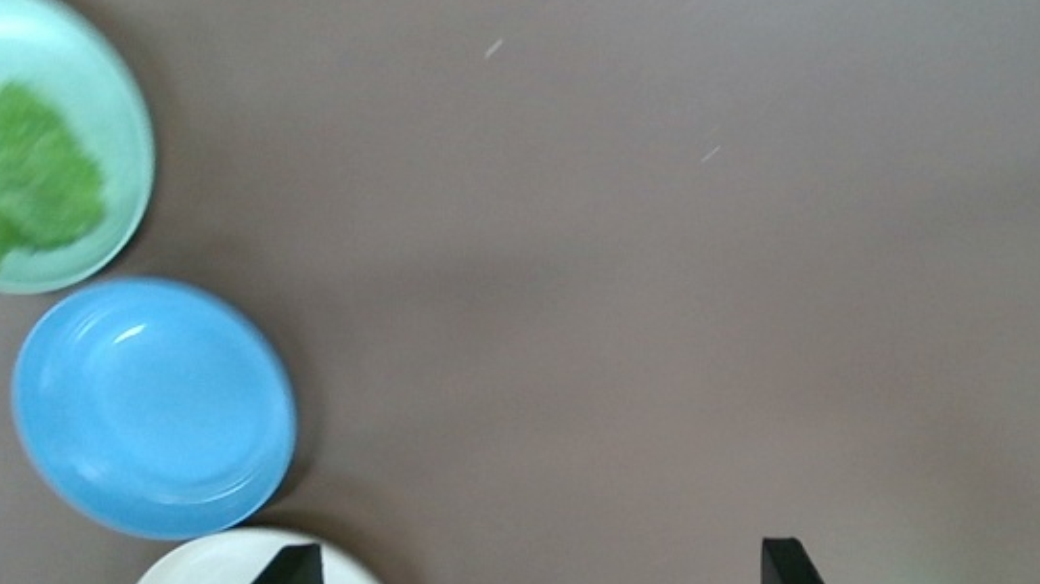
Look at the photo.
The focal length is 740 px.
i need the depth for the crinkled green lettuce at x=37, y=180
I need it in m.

About 0.496 m.

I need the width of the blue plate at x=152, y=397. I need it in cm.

About 19.9 cm.

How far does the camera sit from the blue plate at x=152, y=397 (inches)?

About 21.7 in.

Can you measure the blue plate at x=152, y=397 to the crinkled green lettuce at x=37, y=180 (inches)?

About 6.7 in.

